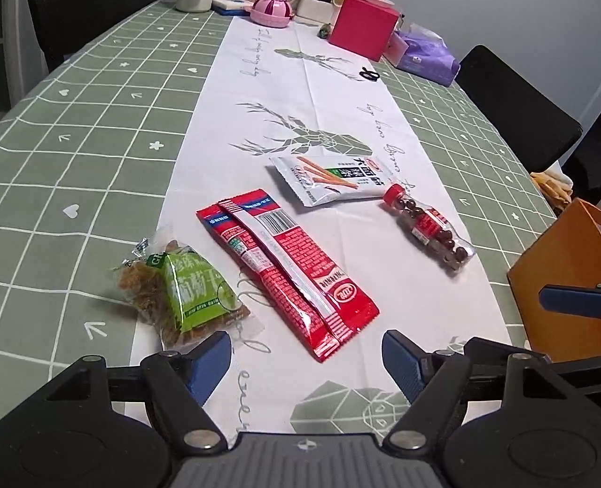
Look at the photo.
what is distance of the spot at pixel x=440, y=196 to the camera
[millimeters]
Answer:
approximately 373 mm
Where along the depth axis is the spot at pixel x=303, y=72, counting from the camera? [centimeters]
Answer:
approximately 49.8 cm
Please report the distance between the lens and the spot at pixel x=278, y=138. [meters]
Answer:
approximately 0.353 m
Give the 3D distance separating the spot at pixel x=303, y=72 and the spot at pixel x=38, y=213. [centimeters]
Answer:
approximately 42.6 cm
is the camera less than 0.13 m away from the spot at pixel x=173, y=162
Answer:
no
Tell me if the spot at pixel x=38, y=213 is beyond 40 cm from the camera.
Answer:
no
